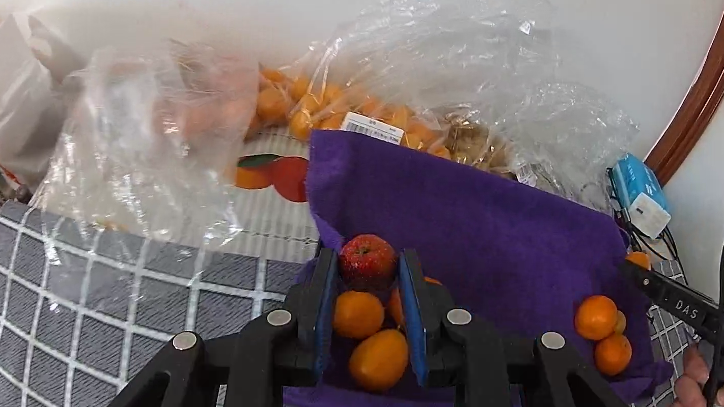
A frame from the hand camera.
Prompt: Depth comparison between the purple towel near x=518, y=255 and the small red apple near x=367, y=262: which is farther?
Response: purple towel

Prompt: Before the grasp: does the small red apple near x=367, y=262 fit within a 1.8 inches grip aperture?
Response: yes

